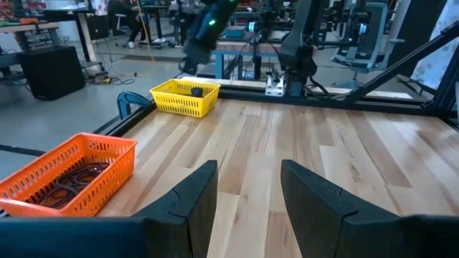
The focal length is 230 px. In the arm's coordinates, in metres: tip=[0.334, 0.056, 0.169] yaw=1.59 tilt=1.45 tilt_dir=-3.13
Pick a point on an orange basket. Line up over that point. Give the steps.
Orange basket: pixel (88, 147)
Going straight down, the gripper lands: below the picture
Offset right in the picture ≈ -0.251 m
Offset up in the picture ≈ 0.245 m
Picture right, in the arm's axes = (cos(yaw), sin(yaw)) = (cos(1.59), sin(1.59)) = (-0.019, 1.000)
Picture up, in the arm's axes = (-sin(yaw), cos(yaw)) = (-1.000, -0.019)
Move = offset right × picture right + offset up × picture up = -0.251 × (-0.019, 1.000) + 0.245 × (-1.000, -0.019) = (-0.240, -0.256) m
Goal = tip + move = (0.334, 0.056) + (-0.240, -0.256) = (0.094, -0.200) m
Length of the move = √((-0.240)² + (-0.256)²) = 0.351 m
Already lined up (within 0.02 m)? 0.351 ≥ 0.02, so no
